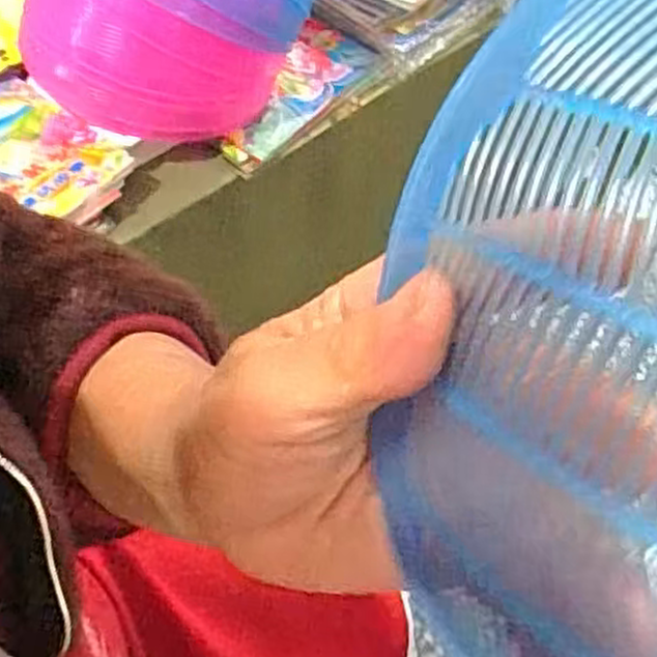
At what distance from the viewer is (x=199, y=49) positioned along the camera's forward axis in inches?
25.35

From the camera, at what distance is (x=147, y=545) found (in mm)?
554

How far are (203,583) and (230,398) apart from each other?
1.372ft

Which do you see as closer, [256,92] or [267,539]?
[267,539]

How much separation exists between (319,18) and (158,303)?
0.620m

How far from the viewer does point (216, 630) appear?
1.962 feet

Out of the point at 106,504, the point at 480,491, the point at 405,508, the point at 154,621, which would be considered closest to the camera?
the point at 480,491

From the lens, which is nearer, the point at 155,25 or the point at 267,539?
the point at 267,539

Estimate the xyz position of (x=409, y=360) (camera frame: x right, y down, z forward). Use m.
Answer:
(0.016, 0.006, 0.171)

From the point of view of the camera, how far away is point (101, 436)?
0.881 feet

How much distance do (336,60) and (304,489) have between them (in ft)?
2.319

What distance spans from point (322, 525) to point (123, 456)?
0.074 m

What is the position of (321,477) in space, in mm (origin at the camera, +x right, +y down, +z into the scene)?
(-3, 35, 204)

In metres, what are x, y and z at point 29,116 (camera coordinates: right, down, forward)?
(-0.279, -0.195, 0.702)

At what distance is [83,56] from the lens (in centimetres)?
65.2

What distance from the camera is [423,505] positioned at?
20.7 cm

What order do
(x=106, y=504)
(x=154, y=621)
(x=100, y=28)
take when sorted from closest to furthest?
1. (x=106, y=504)
2. (x=154, y=621)
3. (x=100, y=28)

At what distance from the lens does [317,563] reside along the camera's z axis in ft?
0.756

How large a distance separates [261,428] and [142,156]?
1.886ft

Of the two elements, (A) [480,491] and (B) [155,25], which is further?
(B) [155,25]

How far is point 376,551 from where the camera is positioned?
0.226m

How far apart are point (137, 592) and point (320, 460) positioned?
401 millimetres

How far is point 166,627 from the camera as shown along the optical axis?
57.8 centimetres
